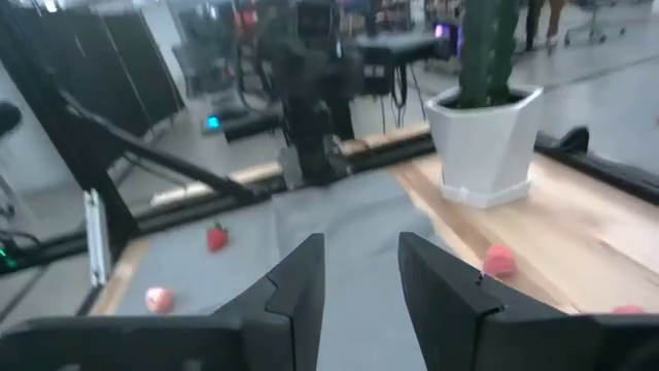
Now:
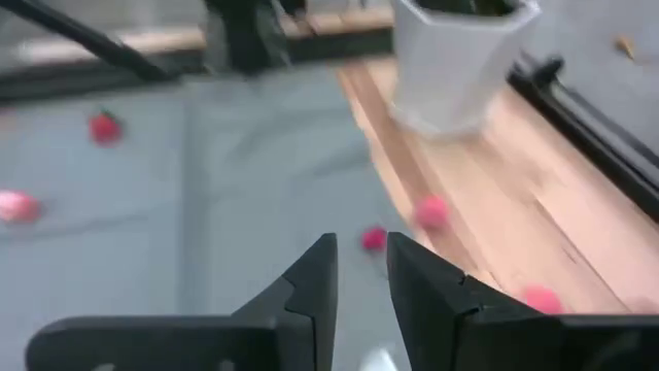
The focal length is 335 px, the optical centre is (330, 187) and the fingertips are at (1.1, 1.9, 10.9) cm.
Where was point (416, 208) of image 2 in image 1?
[484, 260]
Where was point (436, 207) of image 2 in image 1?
[501, 254]
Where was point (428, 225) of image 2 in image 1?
[500, 273]
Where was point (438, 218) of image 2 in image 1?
[506, 265]
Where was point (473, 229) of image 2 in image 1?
[543, 271]
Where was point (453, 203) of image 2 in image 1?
[518, 252]
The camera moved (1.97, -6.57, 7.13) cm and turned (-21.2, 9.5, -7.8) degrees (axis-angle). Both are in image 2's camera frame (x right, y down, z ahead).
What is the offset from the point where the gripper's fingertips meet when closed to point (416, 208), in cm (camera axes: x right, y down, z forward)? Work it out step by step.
Match in image 1: (484, 260)
Lens distortion: small
With the camera's turn undone = (484, 260) rotated by (21.2, -9.5, 7.8) degrees = (416, 149)
Parallax in y = 149 - 208 = -59 px
Pixels from centre = 149 - 187 = -38 px
Depth = (focal length * move down - pixels from centre * move ahead) / parallax = (335 * (-6.57) - (-38) * 7.13) / (-59) = (-2200.95 - (-270.94)) / (-59) = -1930.01 / (-59) = 32.7 cm
Right of the camera = (x - centre x) * depth / focal length = (416 - 330) * 32.7 / 335 = 8.4 cm
Down from the camera = (y - centre y) * depth / focal length = (208 - 187) * 32.7 / 335 = 2.0 cm
Offset = (right, down, depth) - fingertips = (8.4, 2.0, 32.7) - (1.1, 1.9, 10.9) = (7.3, 0.1, 21.8) cm
Between the fingers? no
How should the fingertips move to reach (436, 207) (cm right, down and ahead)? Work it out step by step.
Match in image 1: (501, 254)
Lens distortion: small
With the camera's turn undone = (501, 254) rotated by (21.2, -9.5, 7.8) degrees = (432, 146)
Parallax in y = 146 - 207 = -61 px
Pixels from centre = 146 - 187 = -41 px
Depth = (focal length * move down - pixels from centre * move ahead) / parallax = (335 * (-6.57) - (-41) * 7.13) / (-61) = (-2200.95 - (-292.33)) / (-61) = -1908.62 / (-61) = 31.3 cm
Right of the camera = (x - centre x) * depth / focal length = (436 - 330) * 31.3 / 335 = 9.9 cm
Down from the camera = (y - centre y) * depth / focal length = (207 - 187) * 31.3 / 335 = 1.9 cm
Offset = (right, down, depth) - fingertips = (9.9, 1.9, 31.3) - (1.1, 1.9, 10.9) = (8.8, 0.0, 20.4) cm
Between the fingers? no
